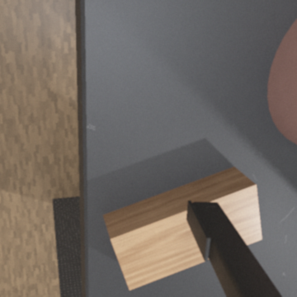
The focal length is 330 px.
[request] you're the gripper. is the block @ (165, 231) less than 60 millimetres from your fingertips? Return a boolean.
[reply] False
